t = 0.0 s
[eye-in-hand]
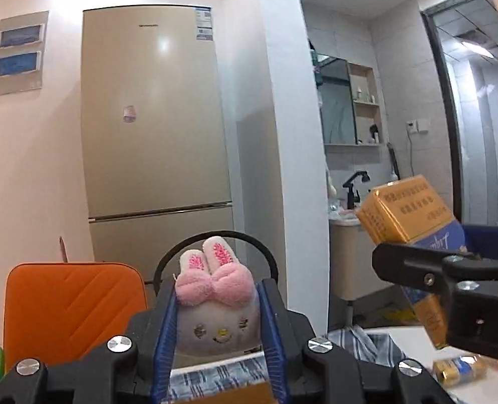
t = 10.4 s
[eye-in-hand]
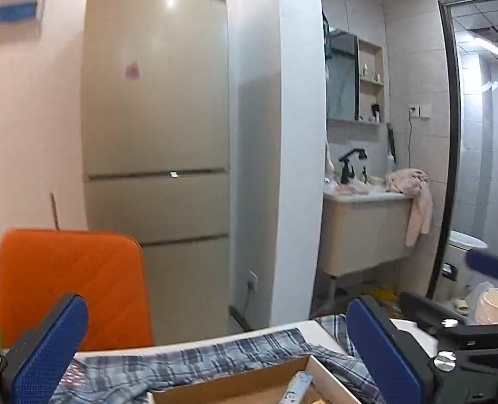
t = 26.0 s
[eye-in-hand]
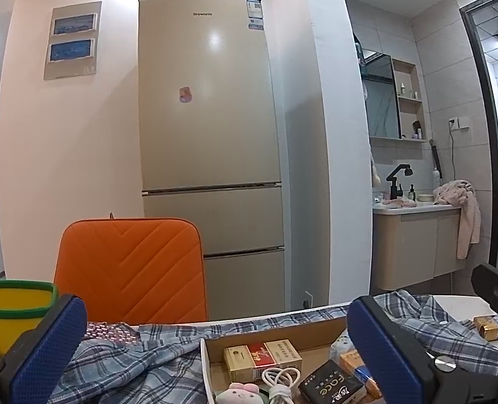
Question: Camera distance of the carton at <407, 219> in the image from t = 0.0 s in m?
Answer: 0.138

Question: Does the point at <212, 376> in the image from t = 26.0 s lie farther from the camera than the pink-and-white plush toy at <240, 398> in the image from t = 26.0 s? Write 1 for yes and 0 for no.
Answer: 1

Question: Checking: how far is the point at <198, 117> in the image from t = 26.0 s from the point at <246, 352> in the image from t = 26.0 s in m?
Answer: 0.906

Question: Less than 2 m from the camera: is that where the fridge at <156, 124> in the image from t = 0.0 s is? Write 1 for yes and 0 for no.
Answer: 1

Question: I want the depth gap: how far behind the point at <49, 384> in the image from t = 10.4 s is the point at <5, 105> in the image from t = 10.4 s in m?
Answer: 1.030

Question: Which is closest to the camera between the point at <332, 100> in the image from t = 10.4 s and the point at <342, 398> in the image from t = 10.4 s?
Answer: point at <342, 398> in the image from t = 10.4 s

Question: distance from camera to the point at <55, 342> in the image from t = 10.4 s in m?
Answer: 0.073

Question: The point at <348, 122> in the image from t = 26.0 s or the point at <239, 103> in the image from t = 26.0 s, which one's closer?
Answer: point at <239, 103> in the image from t = 26.0 s

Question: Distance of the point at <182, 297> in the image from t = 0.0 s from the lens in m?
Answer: 0.104

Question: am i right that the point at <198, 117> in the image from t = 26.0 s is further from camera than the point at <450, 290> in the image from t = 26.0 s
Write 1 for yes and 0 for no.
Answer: 0

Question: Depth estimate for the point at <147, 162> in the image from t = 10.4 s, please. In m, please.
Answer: 0.982

